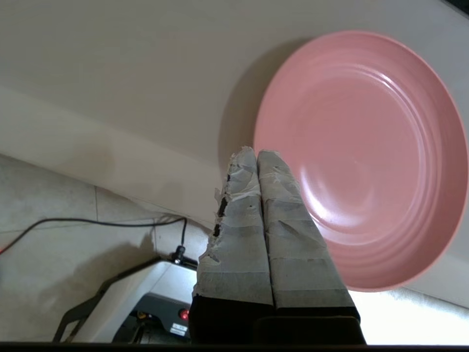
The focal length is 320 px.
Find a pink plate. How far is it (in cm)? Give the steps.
Pixel: (360, 123)
Edge pixels: (302, 47), (441, 253)
Size in pixels = √((441 − 302)² + (253 − 47)²) = 249 px
True size ≈ 19.7 cm
Depth = focal length × true size / size in pixels = 320 × 19.7 / 249 = 25.3 cm
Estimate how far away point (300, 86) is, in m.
0.251
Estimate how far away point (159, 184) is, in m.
0.220
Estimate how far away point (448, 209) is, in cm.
27.3
